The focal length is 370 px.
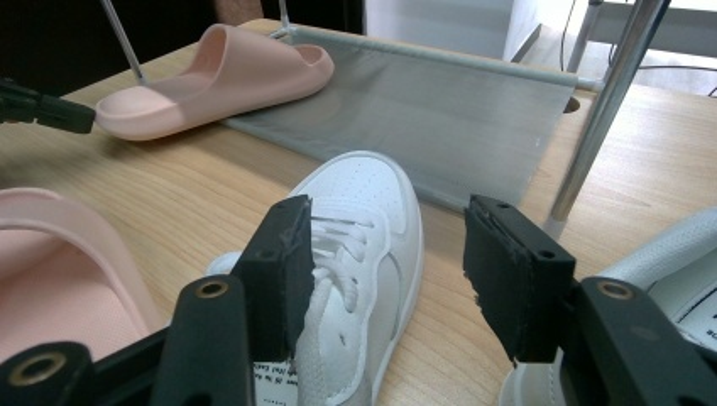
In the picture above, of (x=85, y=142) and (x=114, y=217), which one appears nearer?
(x=114, y=217)

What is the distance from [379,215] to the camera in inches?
7.64

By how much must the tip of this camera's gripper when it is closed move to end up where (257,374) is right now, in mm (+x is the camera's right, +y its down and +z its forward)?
(-48, 62, 32)

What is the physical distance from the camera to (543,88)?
411 mm

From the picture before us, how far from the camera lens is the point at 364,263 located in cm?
15.3

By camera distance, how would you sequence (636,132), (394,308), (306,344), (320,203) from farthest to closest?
(636,132) > (320,203) > (394,308) > (306,344)

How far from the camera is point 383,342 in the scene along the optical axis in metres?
0.166

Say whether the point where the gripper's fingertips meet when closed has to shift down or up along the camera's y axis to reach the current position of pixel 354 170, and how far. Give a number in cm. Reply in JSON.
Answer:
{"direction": "up", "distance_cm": 2.7}

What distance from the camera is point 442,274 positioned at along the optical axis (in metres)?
0.243

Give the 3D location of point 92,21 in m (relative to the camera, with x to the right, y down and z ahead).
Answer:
(-0.740, -0.505, 1.017)

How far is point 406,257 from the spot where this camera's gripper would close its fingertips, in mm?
85

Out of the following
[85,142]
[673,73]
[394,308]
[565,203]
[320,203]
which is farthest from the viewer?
[673,73]

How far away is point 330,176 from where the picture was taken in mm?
234

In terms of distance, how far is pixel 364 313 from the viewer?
128 millimetres

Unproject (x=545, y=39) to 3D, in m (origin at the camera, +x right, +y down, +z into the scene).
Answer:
(1.081, -0.933, 2.099)

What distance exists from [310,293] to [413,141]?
10.47 inches

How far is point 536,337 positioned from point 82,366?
3.14 inches

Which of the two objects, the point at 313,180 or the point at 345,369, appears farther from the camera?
the point at 313,180

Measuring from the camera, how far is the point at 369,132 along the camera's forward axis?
366 millimetres

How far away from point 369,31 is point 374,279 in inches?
78.94

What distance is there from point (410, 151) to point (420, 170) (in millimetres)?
29

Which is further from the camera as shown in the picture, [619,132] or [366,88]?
[366,88]

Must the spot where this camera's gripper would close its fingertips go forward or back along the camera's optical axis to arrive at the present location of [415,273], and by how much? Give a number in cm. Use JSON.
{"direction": "forward", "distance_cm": 9.4}

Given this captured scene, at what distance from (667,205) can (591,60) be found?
1.771 m

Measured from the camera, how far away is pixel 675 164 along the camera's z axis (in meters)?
0.309

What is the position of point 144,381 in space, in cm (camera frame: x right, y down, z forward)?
(-3.6, 3.0, 6.2)

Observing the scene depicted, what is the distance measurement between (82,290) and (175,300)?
0.070m
